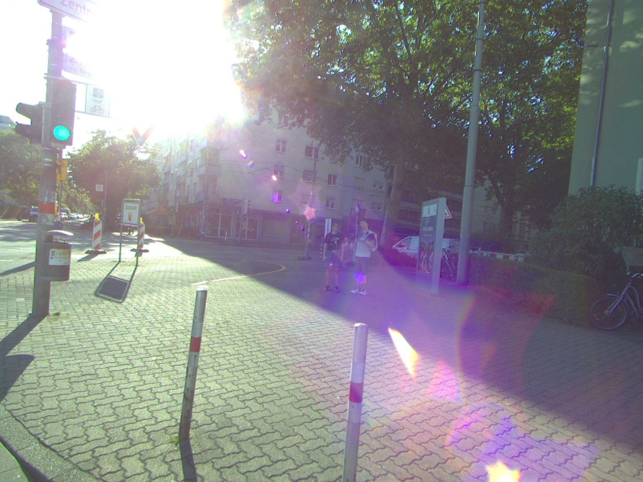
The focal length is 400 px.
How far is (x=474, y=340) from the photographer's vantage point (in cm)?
600

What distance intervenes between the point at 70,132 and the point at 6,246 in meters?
12.4

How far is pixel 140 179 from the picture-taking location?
39101mm

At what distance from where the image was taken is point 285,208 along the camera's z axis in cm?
4579

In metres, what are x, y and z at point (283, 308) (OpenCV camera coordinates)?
(-0.70, 1.18, 7.18)

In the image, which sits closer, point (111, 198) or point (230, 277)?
point (230, 277)

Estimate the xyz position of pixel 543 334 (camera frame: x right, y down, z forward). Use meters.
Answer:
(3.74, 1.52, 6.69)

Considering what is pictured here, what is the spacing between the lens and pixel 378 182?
5342 centimetres

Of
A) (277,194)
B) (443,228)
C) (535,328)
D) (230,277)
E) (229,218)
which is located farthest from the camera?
(229,218)

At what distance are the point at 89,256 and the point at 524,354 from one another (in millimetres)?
13970

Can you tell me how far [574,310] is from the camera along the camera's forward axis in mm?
7652

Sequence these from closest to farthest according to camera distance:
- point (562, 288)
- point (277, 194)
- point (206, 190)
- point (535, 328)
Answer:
point (535, 328) → point (562, 288) → point (206, 190) → point (277, 194)

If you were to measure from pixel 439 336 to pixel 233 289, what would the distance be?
184 inches

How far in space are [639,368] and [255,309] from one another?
220 inches

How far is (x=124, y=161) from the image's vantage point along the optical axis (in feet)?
132

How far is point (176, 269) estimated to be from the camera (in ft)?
37.6

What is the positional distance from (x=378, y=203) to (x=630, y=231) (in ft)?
150

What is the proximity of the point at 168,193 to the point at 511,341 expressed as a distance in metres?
66.2

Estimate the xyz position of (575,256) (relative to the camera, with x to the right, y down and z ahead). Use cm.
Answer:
(570, 35, 897)

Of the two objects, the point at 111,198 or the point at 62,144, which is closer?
the point at 62,144

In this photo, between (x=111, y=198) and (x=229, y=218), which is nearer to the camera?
(x=111, y=198)

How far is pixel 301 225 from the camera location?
159ft

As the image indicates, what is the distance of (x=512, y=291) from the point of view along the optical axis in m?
9.95
